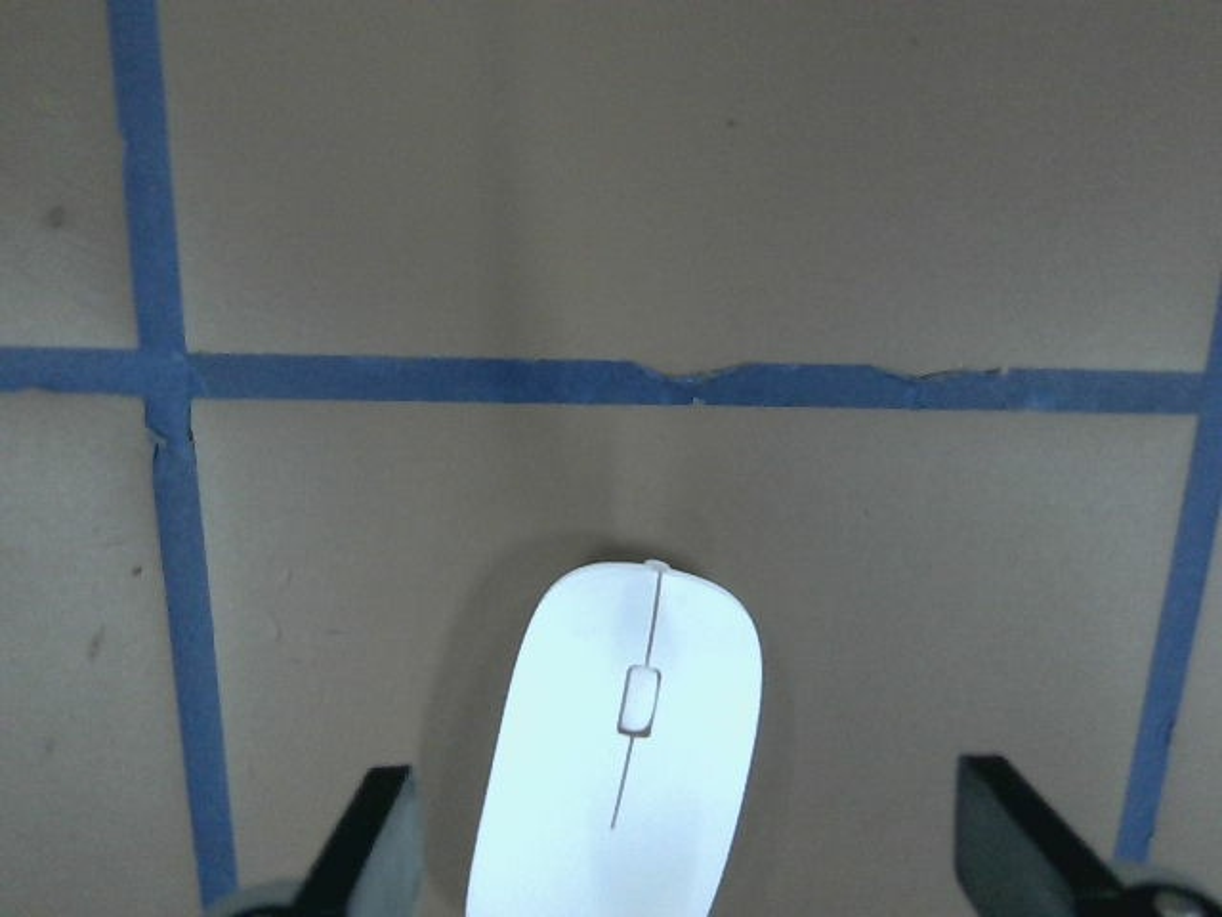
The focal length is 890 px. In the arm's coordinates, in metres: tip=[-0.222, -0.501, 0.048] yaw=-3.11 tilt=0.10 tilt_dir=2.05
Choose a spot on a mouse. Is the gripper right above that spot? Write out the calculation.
Mouse: pixel (631, 721)
Going straight down, the gripper lands at: (661, 686)
Gap right in the image ≈ -0.006 m
Gap up in the image ≈ -0.008 m
Image right, in the arm's axes = (cos(yaw), sin(yaw)) = (cos(-3.11), sin(-3.11)) = (-1.000, -0.032)
Image up, in the arm's axes = (-sin(yaw), cos(yaw)) = (0.032, -1.000)
Move = gap right × image right + gap up × image up = -0.006 × (-1.000, -0.032) + (-0.008) × (0.032, -1.000) = (0.006, 0.008) m
New position = tip + move = (-0.222, -0.501) + (0.006, 0.008) = (-0.216, -0.493) m
Distance to move = √(0.006² + 0.008²) = 0.010 m
Lined up (within 0.02 m)? 0.010 < 0.02, so yes
